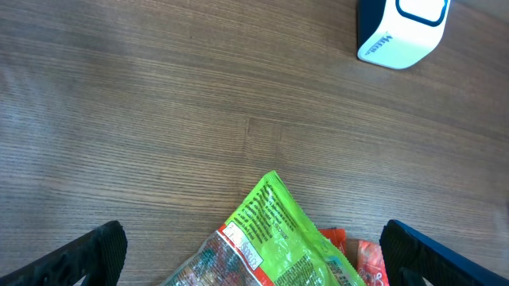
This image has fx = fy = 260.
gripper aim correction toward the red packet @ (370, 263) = 0.116 m right and 0.150 m down
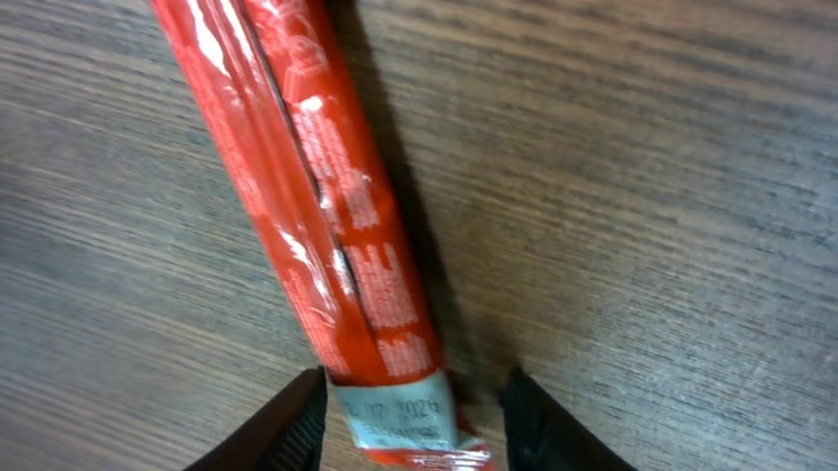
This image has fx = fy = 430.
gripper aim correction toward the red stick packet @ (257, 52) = 0.025 m left and 0.069 m up
